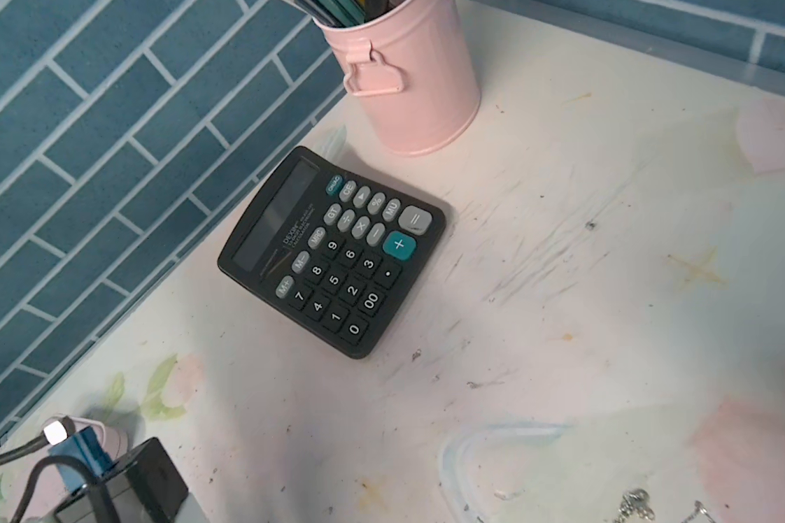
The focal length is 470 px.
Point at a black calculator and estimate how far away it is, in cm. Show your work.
Pixel: (330, 245)
Edge pixels: (286, 315), (372, 180)
Apparent size = √((372 − 286)² + (315 − 180)²) = 160 px
Real size ≈ 11.6 cm
Distance from the camera = focal length × real size ÷ apparent size = 470 × 11.6 ÷ 160 = 34.1 cm
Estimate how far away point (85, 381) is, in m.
0.444
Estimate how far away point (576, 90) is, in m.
0.347
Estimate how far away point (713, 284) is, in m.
0.256
